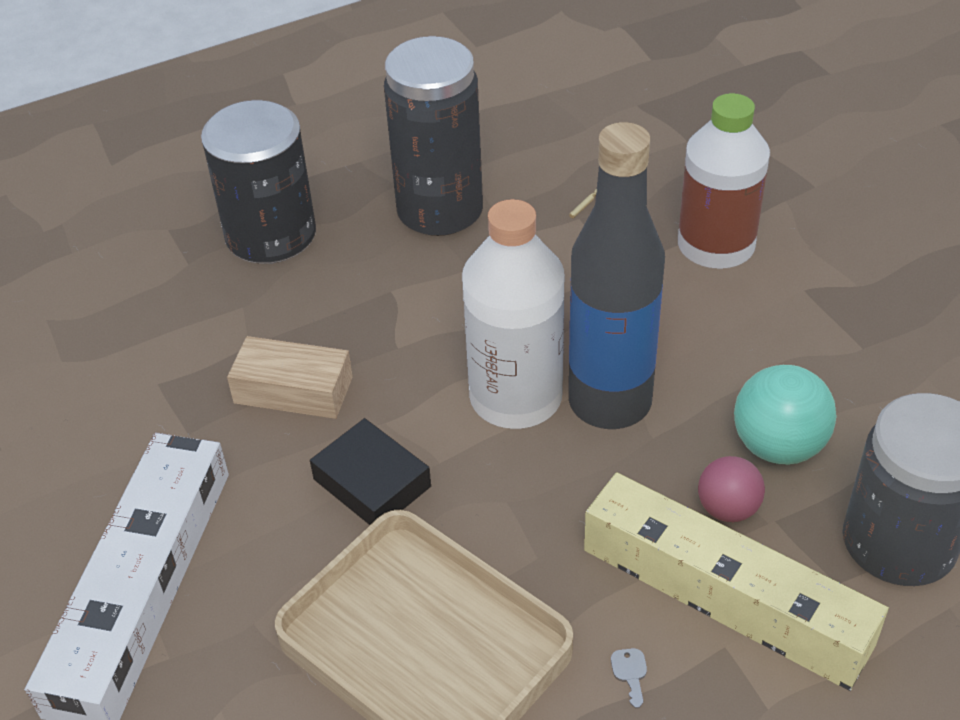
[INFO] range to the block at (290, 377): 37.2in
[INFO] range to the box at (735, 580): 31.5in
[INFO] range to the jar at (908, 493): 30.7in
[INFO] range to the key at (630, 672): 31.8in
[INFO] range to the spot at pixel (409, 180): 41.1in
[INFO] range to the spot at pixel (41, 157): 46.3in
[INFO] viewer distance to the spot at pixel (37, 538): 35.2in
[INFO] larger camera distance the spot at pixel (554, 651) or the spot at pixel (709, 108): the spot at pixel (709, 108)
